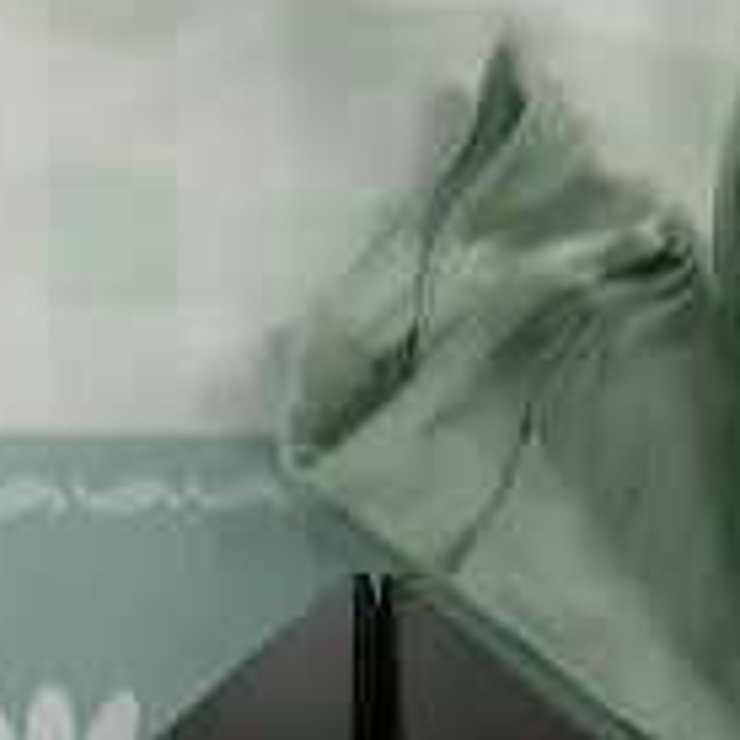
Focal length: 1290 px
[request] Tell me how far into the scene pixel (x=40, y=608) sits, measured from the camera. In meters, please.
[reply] ~0.341 m
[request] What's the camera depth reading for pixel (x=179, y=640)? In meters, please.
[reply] ~0.361 m
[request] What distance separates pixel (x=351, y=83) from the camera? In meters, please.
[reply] ~0.416 m
